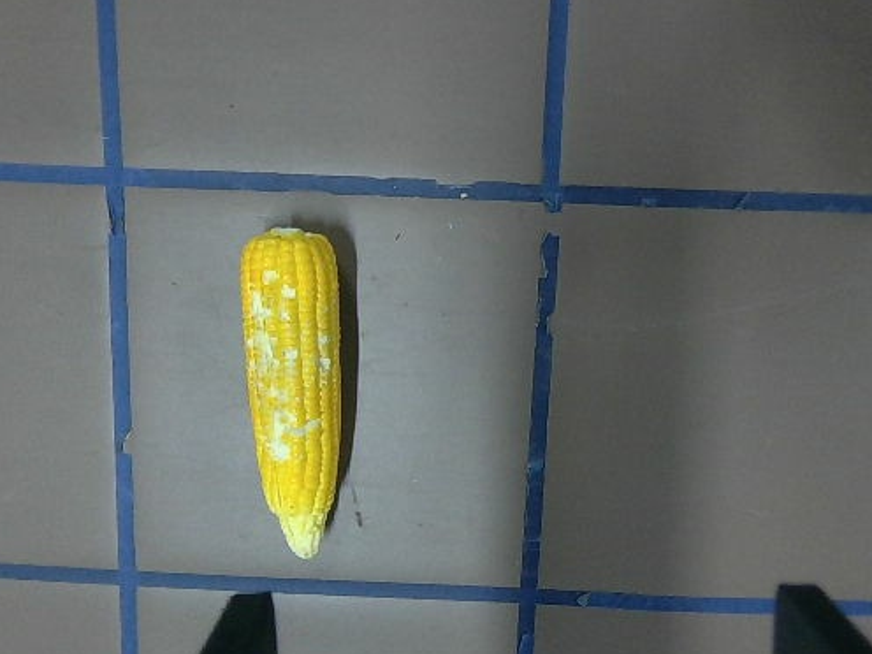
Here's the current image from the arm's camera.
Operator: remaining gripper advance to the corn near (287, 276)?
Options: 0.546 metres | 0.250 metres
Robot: 0.250 metres
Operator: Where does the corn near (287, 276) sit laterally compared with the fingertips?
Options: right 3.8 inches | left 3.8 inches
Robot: left 3.8 inches
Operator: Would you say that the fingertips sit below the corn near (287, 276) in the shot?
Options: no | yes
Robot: yes
